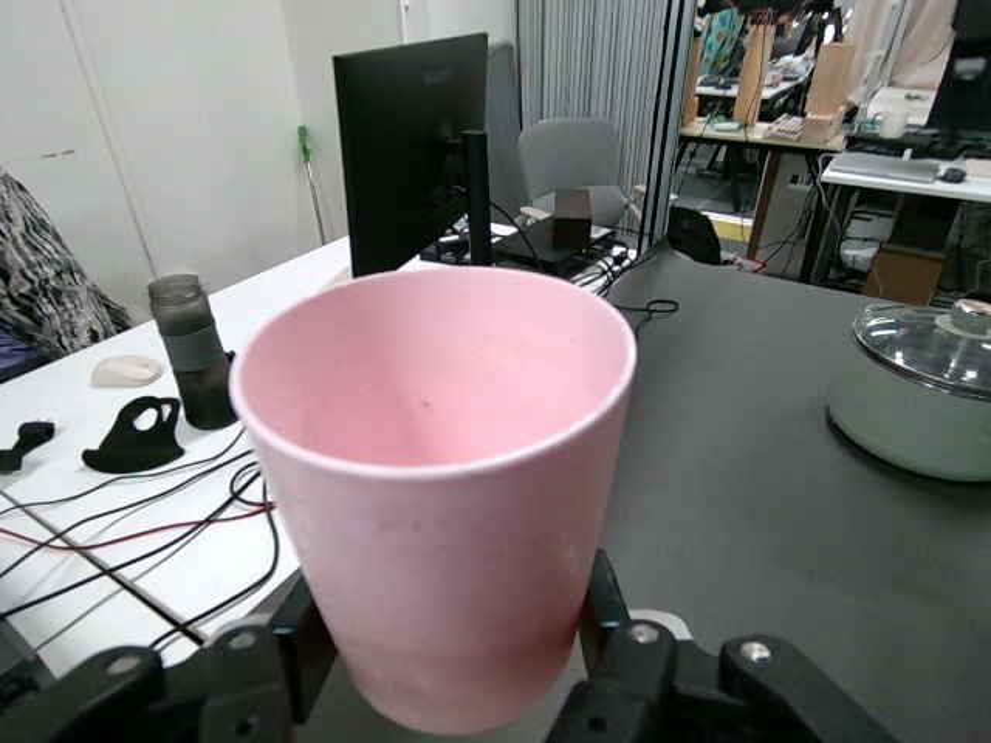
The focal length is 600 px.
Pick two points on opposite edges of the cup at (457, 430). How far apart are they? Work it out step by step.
Physical span: about 9.2 cm
Edge pixels: (394, 273), (557, 675)
Span in the image = sqrt((557 - 394)^2 + (675 - 273)^2) = 434 px
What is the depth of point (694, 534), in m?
0.679
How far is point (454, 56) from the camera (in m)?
1.003
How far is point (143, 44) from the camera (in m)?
1.948
